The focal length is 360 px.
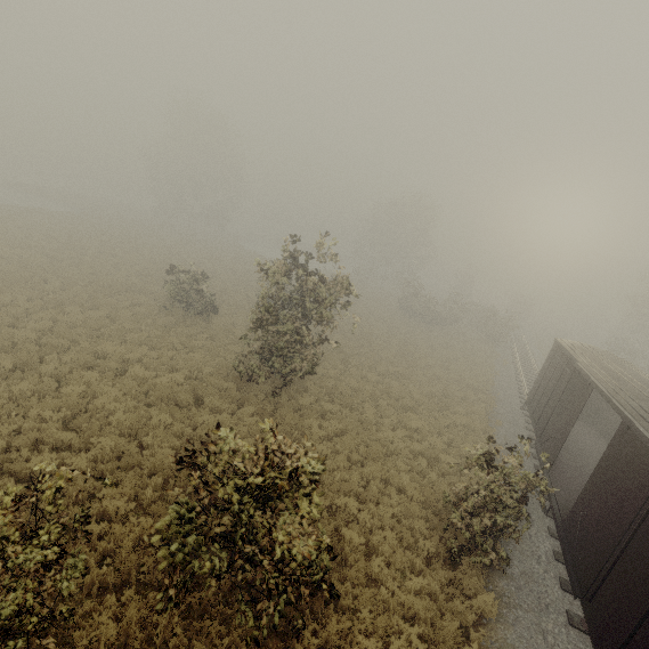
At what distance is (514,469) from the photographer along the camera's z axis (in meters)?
9.38

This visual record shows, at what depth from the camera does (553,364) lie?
16.6 m

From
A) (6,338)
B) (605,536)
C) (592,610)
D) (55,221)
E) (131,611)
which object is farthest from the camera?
(55,221)

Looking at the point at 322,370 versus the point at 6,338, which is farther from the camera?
the point at 322,370

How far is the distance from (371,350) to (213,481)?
18.6 metres

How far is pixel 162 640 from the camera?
6.40 meters

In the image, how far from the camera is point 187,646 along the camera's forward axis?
21.2 ft

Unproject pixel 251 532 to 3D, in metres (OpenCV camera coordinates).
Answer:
(-1.35, 3.89, 6.78)

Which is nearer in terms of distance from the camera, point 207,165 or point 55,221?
point 55,221

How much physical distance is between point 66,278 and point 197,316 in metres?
7.76

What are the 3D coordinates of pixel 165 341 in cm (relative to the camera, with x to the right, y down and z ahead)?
(-720, 80, 1686)

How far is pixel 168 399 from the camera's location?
13.4 m

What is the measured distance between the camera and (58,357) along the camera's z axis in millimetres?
13919

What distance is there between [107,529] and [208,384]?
7185mm

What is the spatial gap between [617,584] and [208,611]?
771 cm

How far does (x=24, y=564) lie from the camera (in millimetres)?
4263

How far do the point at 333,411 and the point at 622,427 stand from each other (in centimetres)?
978

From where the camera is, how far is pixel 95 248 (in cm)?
2985

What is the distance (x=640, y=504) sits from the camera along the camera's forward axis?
265 inches

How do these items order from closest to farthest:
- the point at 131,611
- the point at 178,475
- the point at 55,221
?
the point at 131,611 < the point at 178,475 < the point at 55,221

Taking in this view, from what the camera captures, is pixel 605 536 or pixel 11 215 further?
pixel 11 215
